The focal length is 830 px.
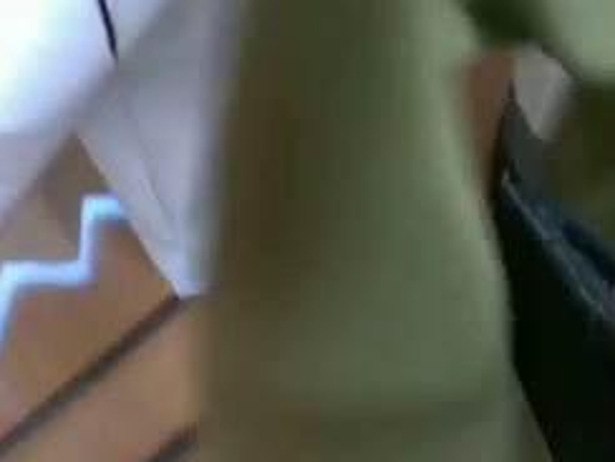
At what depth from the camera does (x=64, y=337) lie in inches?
46.12

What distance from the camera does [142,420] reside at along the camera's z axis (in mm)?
1127

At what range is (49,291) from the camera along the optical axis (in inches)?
47.50

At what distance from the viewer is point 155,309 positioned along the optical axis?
47.65 inches
